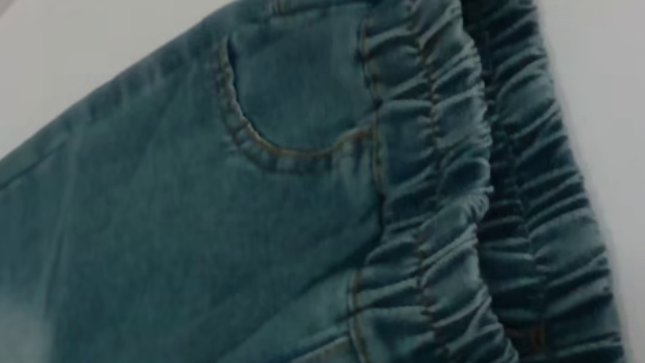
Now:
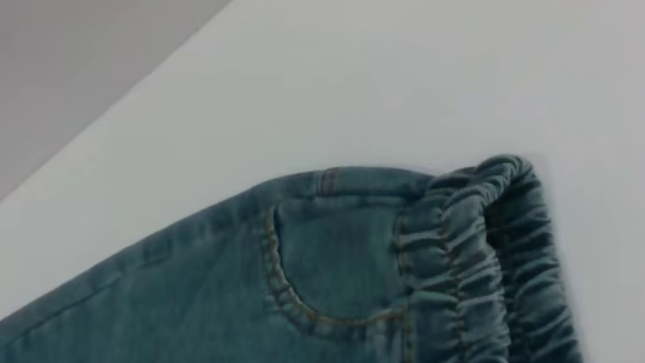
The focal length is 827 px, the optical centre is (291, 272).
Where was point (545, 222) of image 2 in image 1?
[530, 10]
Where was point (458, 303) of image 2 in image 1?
[432, 107]
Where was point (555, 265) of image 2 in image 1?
[542, 55]
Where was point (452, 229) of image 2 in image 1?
[424, 19]
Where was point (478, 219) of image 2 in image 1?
[453, 3]
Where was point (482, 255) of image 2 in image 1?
[459, 46]
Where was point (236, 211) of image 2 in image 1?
[187, 48]
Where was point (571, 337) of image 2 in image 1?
[560, 133]
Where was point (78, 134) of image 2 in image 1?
out of view
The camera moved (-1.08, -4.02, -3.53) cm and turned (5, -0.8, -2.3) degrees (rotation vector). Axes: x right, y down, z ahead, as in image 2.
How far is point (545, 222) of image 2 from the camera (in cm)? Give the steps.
Match in image 1: (530, 10)
Lens distortion: small
Without the rotation = (530, 10) rotated by (-5, 0.8, 2.3) degrees = (546, 96)
Shift in y = 96 - 222 = -126 px
Pixels from centre = 96 - 272 = -176 px
Depth = (focal length * move down - pixels from centre * move ahead) / shift = (827 * (-4.02) - (-176) * (-3.53)) / (-126) = (-3324.54 - 621.28) / (-126) = -3945.82 / (-126) = 31.3 cm
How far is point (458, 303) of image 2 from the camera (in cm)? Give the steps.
Match in image 1: (432, 107)
Lens distortion: small
Without the rotation = (432, 107) rotated by (-5, 0.8, 2.3) degrees = (447, 187)
Shift in y = 187 - 303 = -116 px
Pixels from centre = 187 - 272 = -85 px
Depth = (focal length * move down - pixels from centre * move ahead) / shift = (827 * (-4.02) - (-85) * (-3.53)) / (-116) = (-3324.54 - 300.05) / (-116) = -3624.59 / (-116) = 31.2 cm
